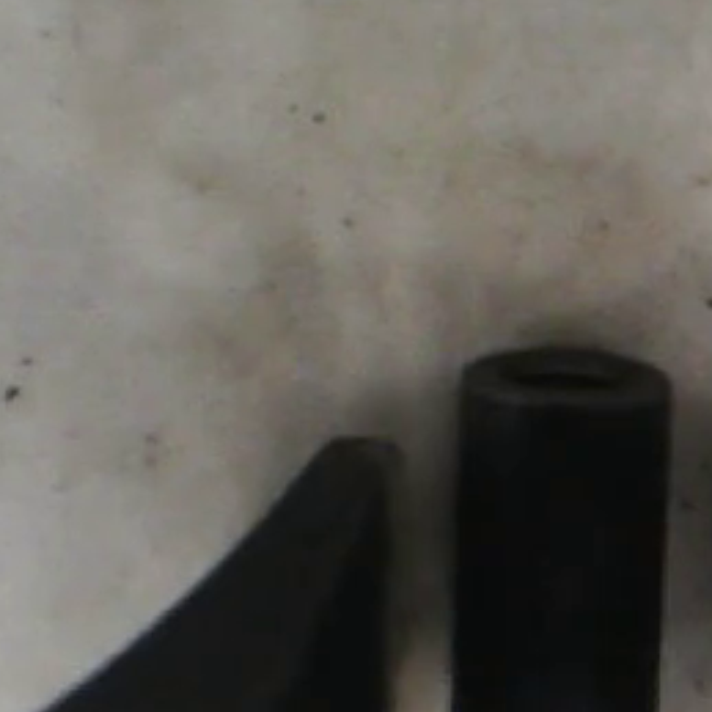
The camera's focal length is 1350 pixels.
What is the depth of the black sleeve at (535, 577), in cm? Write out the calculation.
True span ≈ 1.8 cm
Edges: (450, 574), (665, 582)
Apparent span = √((665 - 450)² + (582 - 574)²) = 215 px
Depth = focal length · true span / apparent span = 1350 · 1.8 / 215 = 11.3 cm
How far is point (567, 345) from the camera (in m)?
0.125
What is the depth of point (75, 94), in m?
0.127
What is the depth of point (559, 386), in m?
0.114
